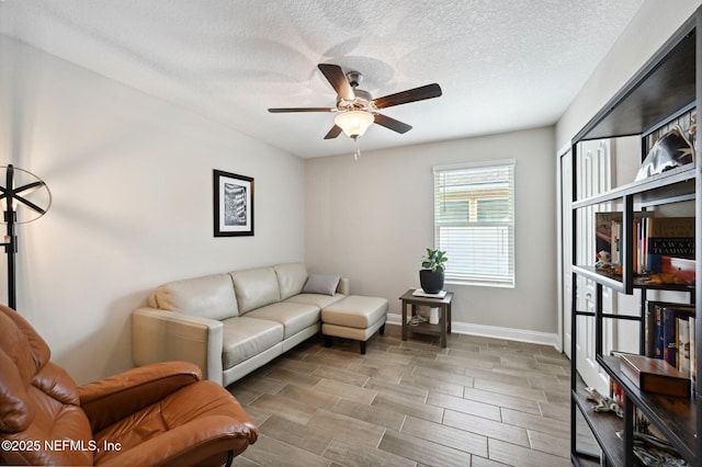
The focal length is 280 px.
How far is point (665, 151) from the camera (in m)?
1.007
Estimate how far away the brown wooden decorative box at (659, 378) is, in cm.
97.3
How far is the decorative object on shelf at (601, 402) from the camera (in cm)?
141.9
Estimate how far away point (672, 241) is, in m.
1.145
